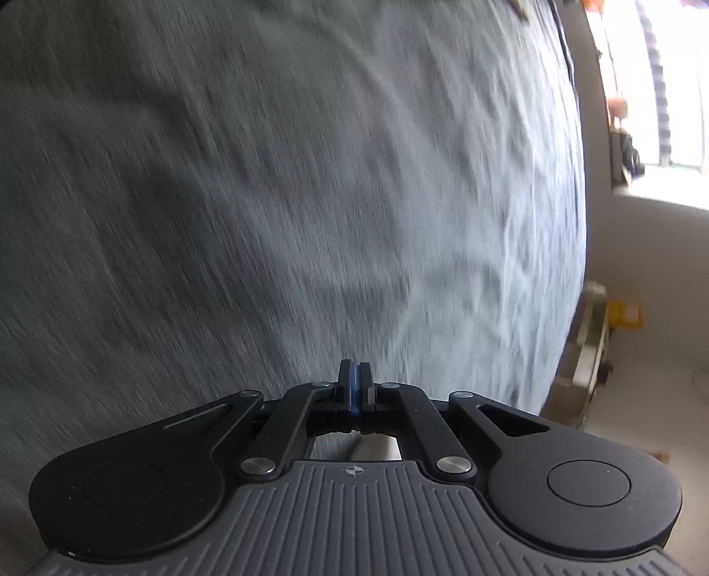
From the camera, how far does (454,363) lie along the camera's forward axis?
0.980ft

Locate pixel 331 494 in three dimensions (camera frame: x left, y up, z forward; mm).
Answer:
(5, -37, 53)

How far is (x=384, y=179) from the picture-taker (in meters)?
0.188

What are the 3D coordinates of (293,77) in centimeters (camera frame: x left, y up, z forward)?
(3.0, 10.1, 13.0)

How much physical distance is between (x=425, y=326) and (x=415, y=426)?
0.172 metres

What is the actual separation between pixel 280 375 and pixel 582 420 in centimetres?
191.9

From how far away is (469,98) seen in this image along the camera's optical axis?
0.257 m

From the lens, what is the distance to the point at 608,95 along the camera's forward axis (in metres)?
1.188

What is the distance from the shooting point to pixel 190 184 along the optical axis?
0.354 feet

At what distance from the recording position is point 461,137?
25.2cm

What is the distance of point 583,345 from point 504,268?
1792mm

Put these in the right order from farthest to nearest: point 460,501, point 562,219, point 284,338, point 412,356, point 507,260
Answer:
1. point 562,219
2. point 507,260
3. point 412,356
4. point 284,338
5. point 460,501

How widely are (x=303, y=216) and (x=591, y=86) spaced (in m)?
1.941

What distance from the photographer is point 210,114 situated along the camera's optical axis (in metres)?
0.106

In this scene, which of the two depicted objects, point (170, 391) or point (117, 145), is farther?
point (170, 391)

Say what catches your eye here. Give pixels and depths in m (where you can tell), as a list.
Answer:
- bare grey bedspread [265,200]: 0.133 m
- bright window [674,88]

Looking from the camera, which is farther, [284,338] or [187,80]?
[284,338]

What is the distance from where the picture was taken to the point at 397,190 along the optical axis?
0.198 m
